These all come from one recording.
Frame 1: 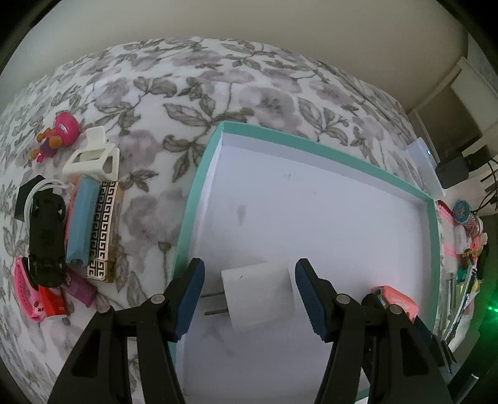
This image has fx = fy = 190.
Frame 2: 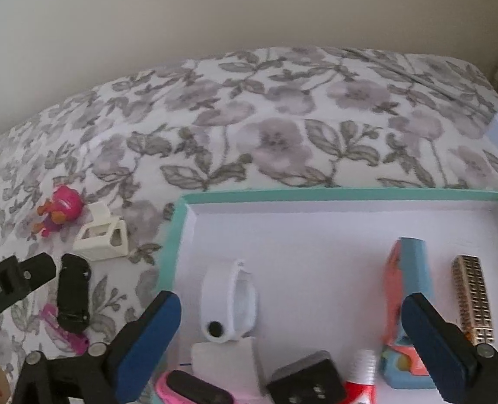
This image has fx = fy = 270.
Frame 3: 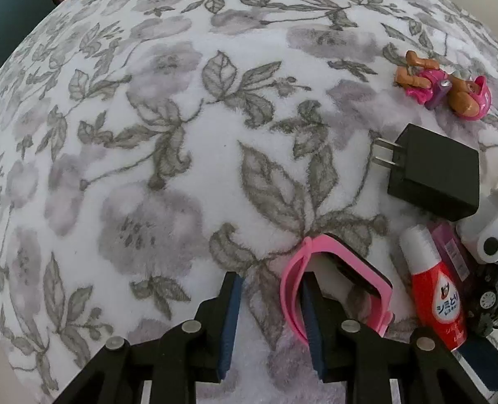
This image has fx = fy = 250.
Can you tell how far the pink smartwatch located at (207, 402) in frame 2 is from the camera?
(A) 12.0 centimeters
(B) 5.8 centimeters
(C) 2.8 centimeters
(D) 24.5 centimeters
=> (A)
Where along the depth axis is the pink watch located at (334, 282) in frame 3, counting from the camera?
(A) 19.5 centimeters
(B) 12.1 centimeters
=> (B)
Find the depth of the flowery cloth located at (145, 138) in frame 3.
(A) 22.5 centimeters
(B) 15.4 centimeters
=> (B)
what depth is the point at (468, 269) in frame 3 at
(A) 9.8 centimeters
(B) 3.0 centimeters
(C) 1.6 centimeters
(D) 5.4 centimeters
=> (A)
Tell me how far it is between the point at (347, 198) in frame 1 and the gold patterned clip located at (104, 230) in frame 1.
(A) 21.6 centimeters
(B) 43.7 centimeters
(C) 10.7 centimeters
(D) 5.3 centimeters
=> (A)
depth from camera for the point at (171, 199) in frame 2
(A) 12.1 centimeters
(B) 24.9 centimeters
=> (B)
